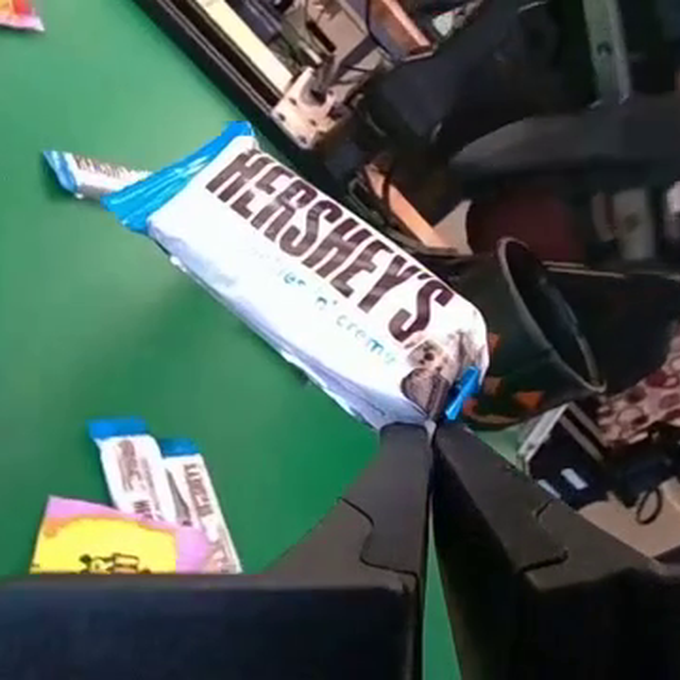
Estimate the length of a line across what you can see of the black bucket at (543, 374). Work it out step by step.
Actual size ≈ 15.4 cm
Edge pixels: (480, 256), (538, 412)
Size in pixels = √((538 - 480)² + (412 - 256)²) = 166 px
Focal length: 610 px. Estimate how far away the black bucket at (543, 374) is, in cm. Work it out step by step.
Depth = focal length × actual size / size in pixels = 610 × 15.4 / 166 = 56.6 cm
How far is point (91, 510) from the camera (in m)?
0.29
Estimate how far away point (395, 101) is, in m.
0.58
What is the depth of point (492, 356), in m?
0.54
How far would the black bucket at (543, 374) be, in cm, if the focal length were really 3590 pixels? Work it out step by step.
Depth = focal length × actual size / size in pixels = 3590 × 15.4 / 166 = 333.0 cm
